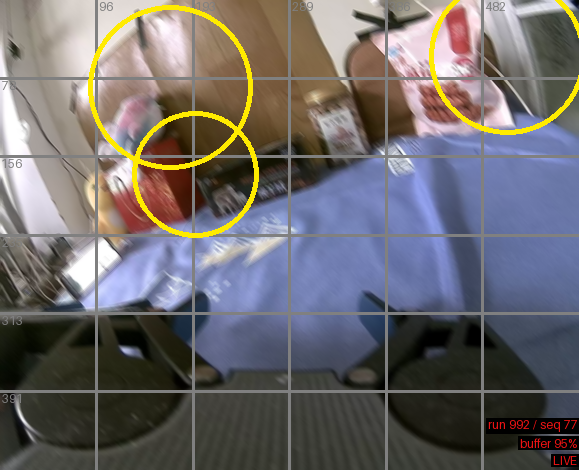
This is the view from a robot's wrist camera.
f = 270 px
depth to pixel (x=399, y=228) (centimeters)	24
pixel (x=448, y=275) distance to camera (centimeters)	16
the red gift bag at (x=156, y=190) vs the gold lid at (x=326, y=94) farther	red gift bag
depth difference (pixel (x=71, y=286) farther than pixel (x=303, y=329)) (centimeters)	25
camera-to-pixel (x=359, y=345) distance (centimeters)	15
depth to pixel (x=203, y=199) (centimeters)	67
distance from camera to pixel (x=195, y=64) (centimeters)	52
